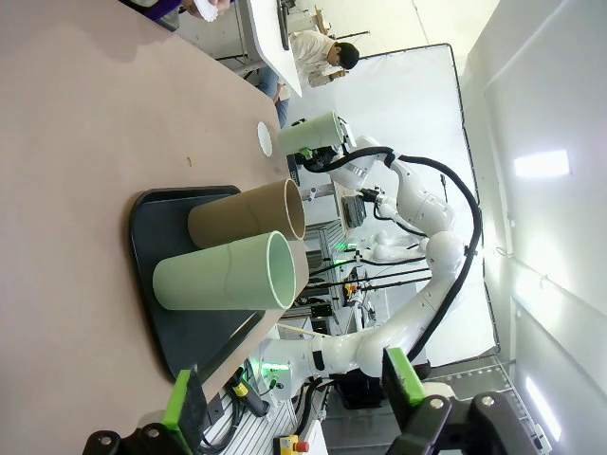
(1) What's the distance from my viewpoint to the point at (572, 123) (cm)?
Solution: 204.3 cm
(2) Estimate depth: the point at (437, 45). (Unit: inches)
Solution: 111.5 in
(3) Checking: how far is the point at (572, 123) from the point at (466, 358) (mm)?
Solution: 2854 mm
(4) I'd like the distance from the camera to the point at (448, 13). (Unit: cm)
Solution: 316.4 cm
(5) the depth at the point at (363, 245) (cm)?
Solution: 259.3 cm
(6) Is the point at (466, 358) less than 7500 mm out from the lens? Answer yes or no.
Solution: yes
